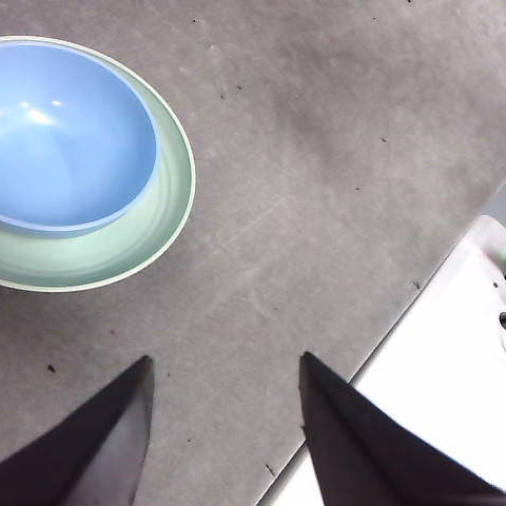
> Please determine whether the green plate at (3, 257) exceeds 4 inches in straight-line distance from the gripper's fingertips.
Yes.
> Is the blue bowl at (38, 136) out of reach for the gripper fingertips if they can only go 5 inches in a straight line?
Yes.
